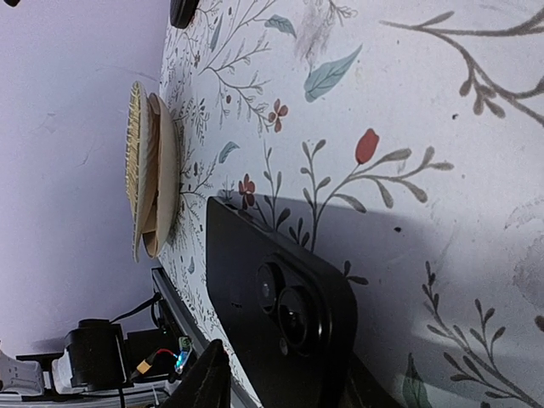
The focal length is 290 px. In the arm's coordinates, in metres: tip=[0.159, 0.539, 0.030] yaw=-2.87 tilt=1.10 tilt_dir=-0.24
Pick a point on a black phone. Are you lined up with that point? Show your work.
Black phone: at (284, 303)
Going straight down, the gripper lands at: (277, 350)
Gap right in the image: about 0.020 m
Gap up in the image: about 0.026 m
Image right, in the arm's axes = (cos(yaw), sin(yaw)) = (cos(-2.87), sin(-2.87)) = (-0.963, -0.268)
Image up, in the arm's axes = (-sin(yaw), cos(yaw)) = (0.268, -0.963)
Move = gap right * image right + gap up * image up = 0.020 * (-0.963, -0.268) + 0.026 * (0.268, -0.963) = (-0.012, -0.030) m
New position = tip + move = (0.159, 0.539) + (-0.012, -0.030) = (0.147, 0.509) m
Distance to move = sqrt((-0.012)^2 + (-0.030)^2) = 0.032 m
Lined up (within 0.02 m)? 0.032 >= 0.02, so no
